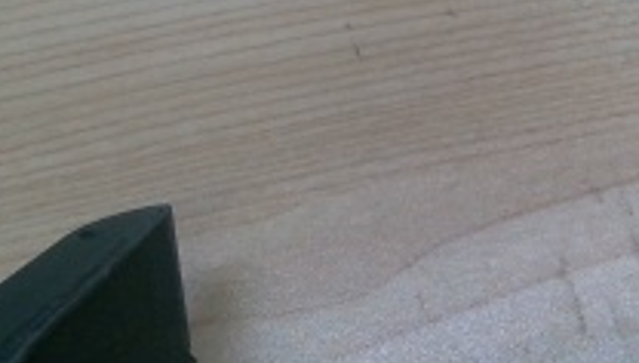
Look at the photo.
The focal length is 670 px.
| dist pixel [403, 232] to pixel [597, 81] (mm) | 44 |
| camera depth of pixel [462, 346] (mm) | 95 |
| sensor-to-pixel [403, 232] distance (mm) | 105 |
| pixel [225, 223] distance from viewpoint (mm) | 111 |
